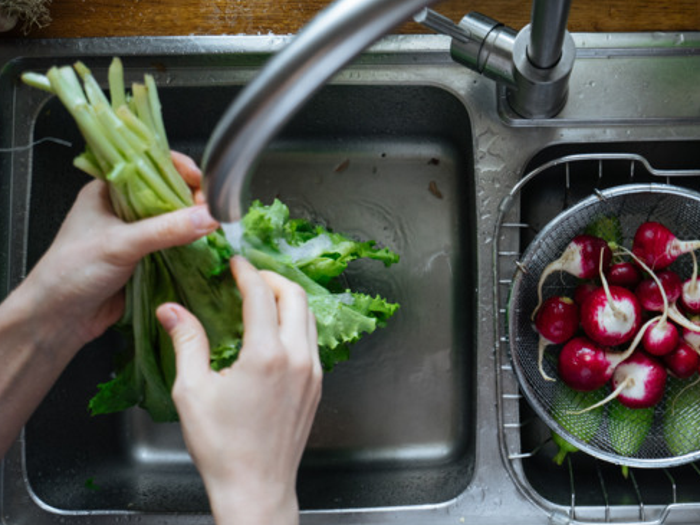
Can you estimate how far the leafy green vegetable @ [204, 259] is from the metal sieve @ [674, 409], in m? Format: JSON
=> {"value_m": 0.378}
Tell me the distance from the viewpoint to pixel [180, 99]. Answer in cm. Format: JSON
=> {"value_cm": 80.0}
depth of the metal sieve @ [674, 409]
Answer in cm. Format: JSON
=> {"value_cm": 76.1}
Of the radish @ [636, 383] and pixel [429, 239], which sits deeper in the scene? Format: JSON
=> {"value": "pixel [429, 239]"}
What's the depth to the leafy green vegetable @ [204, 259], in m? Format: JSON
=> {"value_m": 0.676}
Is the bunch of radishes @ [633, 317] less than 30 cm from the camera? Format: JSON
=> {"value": false}
